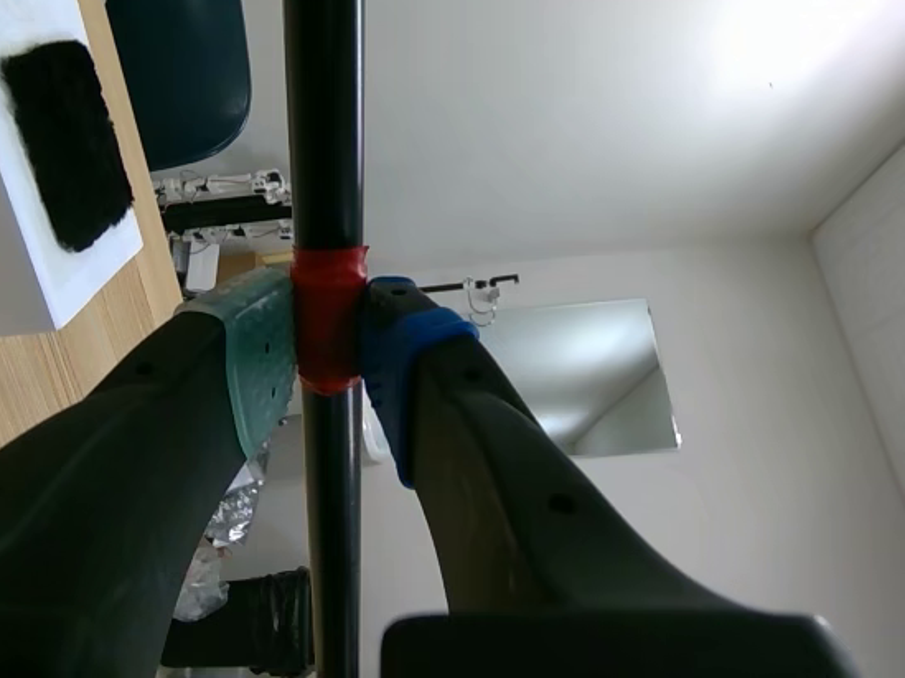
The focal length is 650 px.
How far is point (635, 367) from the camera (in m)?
2.627
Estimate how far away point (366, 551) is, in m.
2.408
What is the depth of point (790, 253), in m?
2.676
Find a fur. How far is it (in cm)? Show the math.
Position in the image: (65, 142)
Edge pixels: (38, 44), (101, 235)
Apparent size = √((101 - 38)² + (235 - 44)²) = 201 px
True size ≈ 9.2 cm
Depth = focal length × true size / apparent size = 650 × 9.2 / 201 = 29.8 cm
